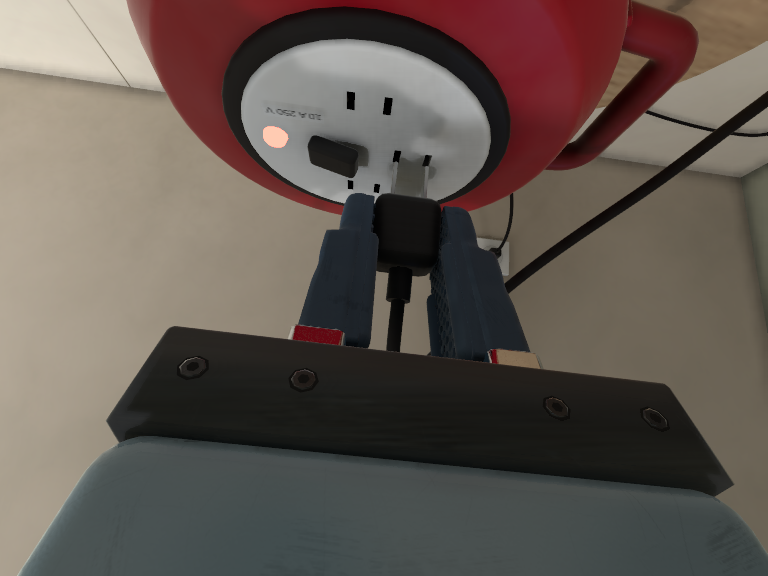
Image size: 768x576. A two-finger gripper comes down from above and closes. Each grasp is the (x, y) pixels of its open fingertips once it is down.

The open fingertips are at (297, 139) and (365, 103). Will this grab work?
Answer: No

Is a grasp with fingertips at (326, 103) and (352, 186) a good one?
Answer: Yes

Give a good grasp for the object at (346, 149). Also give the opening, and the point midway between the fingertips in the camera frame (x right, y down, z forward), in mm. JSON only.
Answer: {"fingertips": [[307, 164], [369, 136]], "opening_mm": 35, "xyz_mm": [-19, -55, 151]}

